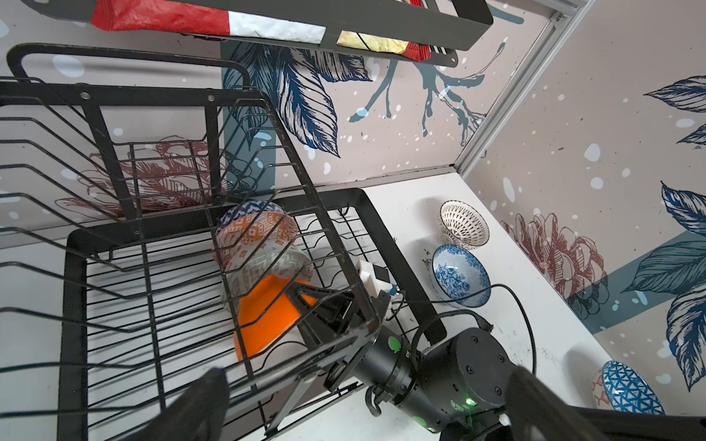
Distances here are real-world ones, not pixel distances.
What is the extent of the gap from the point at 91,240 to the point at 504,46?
77.6 cm

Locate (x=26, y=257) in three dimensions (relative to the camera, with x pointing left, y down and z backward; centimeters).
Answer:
(41.8, 4.4, -38.7)

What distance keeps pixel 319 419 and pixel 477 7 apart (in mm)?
511

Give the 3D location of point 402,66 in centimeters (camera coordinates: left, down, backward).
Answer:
(-9.4, -26.8, -52.5)

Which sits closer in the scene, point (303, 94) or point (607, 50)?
point (303, 94)

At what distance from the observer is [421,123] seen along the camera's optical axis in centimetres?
66.4

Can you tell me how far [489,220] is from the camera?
724 mm

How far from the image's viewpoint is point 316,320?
291 mm

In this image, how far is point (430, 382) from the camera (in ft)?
0.849

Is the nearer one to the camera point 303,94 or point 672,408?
point 303,94

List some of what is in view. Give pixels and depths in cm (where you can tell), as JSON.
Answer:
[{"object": "grey-green patterned bowl", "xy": [268, 267]}, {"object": "orange-white patterned bowl", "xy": [253, 231], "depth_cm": 37.0}, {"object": "plain orange bowl", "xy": [268, 320]}]

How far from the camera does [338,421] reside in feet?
1.218

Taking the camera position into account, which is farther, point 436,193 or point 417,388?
point 436,193

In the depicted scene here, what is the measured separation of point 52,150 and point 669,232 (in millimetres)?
978

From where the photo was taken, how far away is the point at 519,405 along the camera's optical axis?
0.085m

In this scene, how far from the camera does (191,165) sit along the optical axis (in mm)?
474

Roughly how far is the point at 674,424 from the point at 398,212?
49.0cm

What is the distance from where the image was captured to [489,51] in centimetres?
58.7
